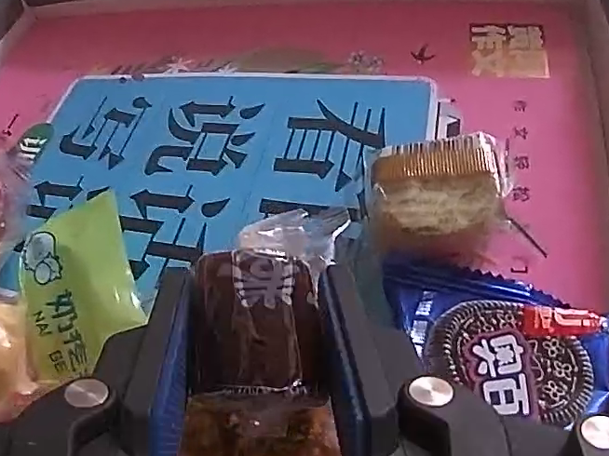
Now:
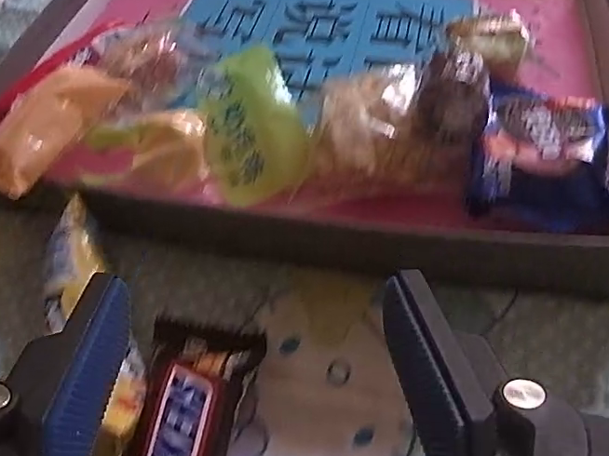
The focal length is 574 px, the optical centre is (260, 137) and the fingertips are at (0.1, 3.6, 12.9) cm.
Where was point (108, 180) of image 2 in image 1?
out of view
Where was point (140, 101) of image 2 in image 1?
out of view
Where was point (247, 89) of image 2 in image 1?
[78, 276]
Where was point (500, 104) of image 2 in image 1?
[442, 319]
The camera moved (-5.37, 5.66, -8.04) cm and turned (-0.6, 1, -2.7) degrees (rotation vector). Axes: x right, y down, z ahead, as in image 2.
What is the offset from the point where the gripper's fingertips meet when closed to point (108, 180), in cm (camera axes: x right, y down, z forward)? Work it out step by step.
Same point in image 1: out of view, so can't triangulate
Estimated depth ≈ 21.5 cm
Right of the camera ≈ -5.9 cm
Down from the camera ≈ 1.6 cm
From the fingertips = (right, down, depth) − fingertips = (-5.9, 1.6, 21.5) − (0.1, 3.6, 12.9) = (-6.0, -2.0, 8.6) cm
Would the fingertips close on that exact spot? no
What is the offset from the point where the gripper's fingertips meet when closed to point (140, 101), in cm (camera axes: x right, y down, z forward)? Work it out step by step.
Same point in image 1: out of view, so can't triangulate
Estimated depth ≈ 24.5 cm
Right of the camera = (x − centre x) × depth / focal length = (140 − 260) × 24.5 / 574 = -5.1 cm
Down from the camera = (y − centre y) × depth / focal length = (101 − 137) × 24.5 / 574 = -1.5 cm
From the fingertips = (right, down, depth) − fingertips = (-5.1, -1.5, 24.5) − (0.1, 3.6, 12.9) = (-5.2, -5.1, 11.6) cm
Would the fingertips close on that exact spot? no
